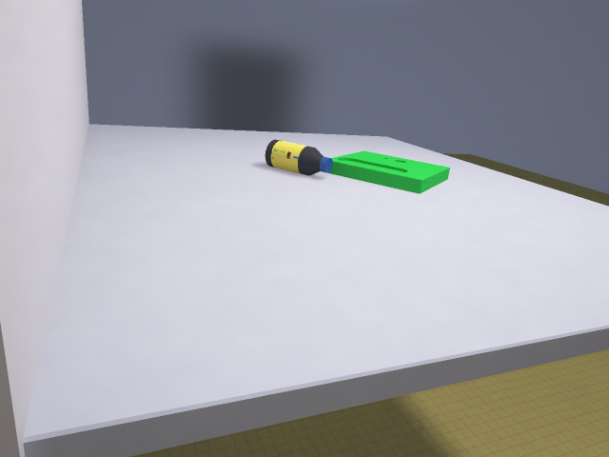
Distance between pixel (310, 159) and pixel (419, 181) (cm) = 21.2 centimeters
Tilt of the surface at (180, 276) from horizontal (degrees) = 0°
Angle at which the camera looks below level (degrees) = 19°
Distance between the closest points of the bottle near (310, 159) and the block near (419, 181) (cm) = 2.6 centimeters
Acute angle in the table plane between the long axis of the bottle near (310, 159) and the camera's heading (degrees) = 58°
